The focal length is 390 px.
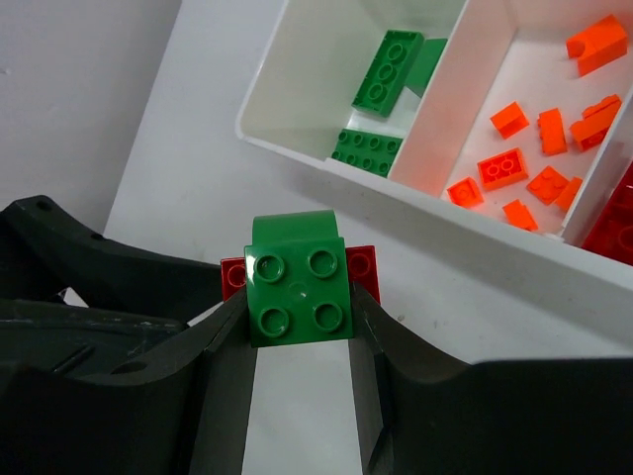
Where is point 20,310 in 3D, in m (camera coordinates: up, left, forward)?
(-0.024, 0.103, 0.133)

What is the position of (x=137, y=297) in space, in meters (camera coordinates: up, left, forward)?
(-0.029, 0.091, 0.195)

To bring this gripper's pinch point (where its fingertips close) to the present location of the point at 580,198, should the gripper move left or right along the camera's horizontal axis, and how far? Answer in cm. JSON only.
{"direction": "right", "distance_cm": 10.8}

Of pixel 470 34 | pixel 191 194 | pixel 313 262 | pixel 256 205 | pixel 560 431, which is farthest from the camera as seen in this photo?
pixel 191 194

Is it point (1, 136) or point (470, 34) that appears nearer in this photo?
point (470, 34)

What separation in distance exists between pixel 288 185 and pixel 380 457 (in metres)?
0.303

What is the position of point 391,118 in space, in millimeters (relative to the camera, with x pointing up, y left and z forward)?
(93, -55, 296)

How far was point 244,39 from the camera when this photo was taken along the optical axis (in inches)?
18.01

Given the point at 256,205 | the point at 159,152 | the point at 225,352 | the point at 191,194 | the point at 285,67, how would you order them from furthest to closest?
the point at 159,152 → the point at 191,194 → the point at 256,205 → the point at 285,67 → the point at 225,352

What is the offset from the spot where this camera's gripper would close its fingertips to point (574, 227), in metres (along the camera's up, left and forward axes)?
(0.025, -0.111, 0.011)

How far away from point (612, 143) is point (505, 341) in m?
0.117

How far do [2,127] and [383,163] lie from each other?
58.2 centimetres

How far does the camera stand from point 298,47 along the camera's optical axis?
27.3 centimetres

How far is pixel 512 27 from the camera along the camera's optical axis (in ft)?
0.768

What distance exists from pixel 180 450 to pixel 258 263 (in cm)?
6.7

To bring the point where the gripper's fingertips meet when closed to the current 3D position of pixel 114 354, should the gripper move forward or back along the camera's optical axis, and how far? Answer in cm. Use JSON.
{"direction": "back", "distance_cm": 1.9}

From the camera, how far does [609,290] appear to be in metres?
0.193

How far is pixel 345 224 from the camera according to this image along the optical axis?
309 millimetres

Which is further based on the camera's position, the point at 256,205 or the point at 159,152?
the point at 159,152

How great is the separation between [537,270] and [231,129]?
34.2 centimetres

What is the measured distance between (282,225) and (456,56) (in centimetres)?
14.1

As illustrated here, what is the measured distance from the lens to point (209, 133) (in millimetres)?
469

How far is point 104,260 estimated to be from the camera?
7.53 inches

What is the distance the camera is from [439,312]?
247mm

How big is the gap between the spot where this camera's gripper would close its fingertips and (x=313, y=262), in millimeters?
25

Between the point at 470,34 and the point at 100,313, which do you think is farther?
the point at 470,34

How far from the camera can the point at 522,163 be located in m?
0.216
